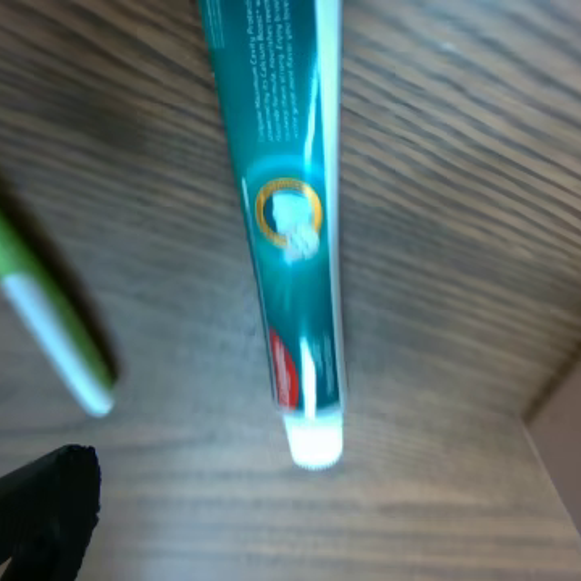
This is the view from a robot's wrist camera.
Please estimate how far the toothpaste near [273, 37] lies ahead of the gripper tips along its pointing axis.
Approx. 42 mm.
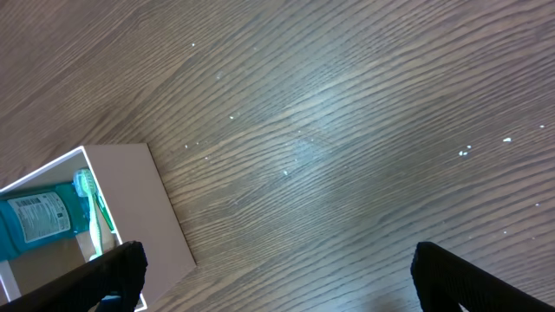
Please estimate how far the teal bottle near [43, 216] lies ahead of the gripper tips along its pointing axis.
Approx. 217 mm.
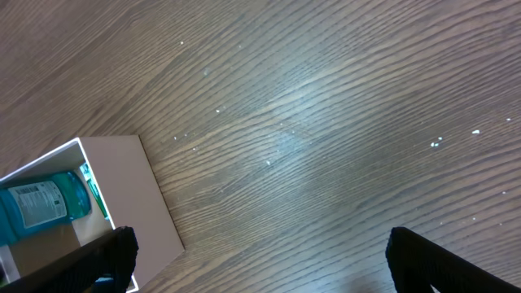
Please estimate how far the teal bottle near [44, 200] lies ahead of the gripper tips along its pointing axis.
Approx. 223 mm.
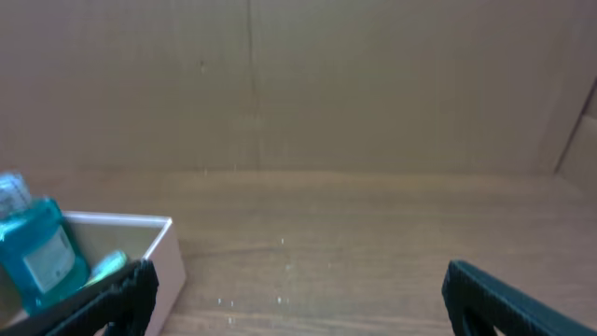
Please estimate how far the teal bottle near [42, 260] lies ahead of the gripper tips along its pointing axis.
Approx. 188 mm.
